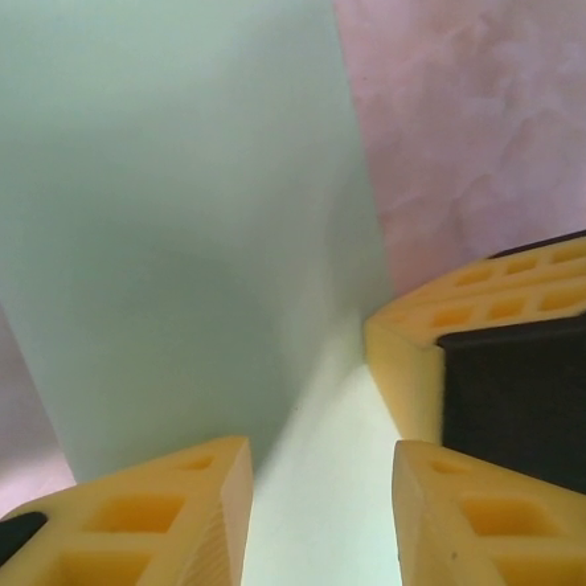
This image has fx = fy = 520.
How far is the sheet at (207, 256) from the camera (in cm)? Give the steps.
Physical size ≈ 8.5 cm
Endpoints: (1, 301), (375, 220)
Apparent size = √((375 − 1)² + (301 − 220)²) = 383 px
Depth = focal length × physical size ÷ apparent size = 520 × 8.5 ÷ 383 = 11.5 cm
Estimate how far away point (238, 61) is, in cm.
11.2
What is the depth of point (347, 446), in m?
0.140
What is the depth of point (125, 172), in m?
0.103
